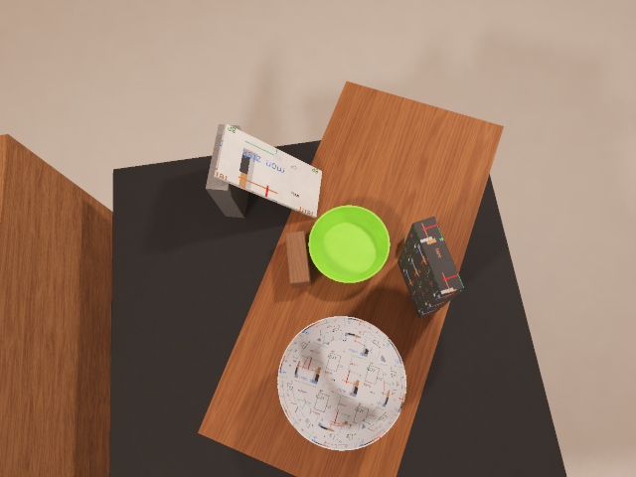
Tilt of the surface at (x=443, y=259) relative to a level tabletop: 0°
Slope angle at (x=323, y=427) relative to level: 70°
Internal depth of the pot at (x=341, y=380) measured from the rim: 9cm
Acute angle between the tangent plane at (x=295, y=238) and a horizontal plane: 0°
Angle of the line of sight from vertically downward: 18°
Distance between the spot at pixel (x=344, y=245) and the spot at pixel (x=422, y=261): 21cm
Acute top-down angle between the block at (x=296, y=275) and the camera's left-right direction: 83°
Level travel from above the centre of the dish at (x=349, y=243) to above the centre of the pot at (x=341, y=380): 21cm
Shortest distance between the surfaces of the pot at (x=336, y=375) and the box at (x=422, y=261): 7cm
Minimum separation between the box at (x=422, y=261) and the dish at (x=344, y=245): 2cm
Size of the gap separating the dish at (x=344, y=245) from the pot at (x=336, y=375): 7cm
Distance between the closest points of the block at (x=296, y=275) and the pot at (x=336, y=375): 8cm
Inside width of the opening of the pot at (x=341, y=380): 17cm
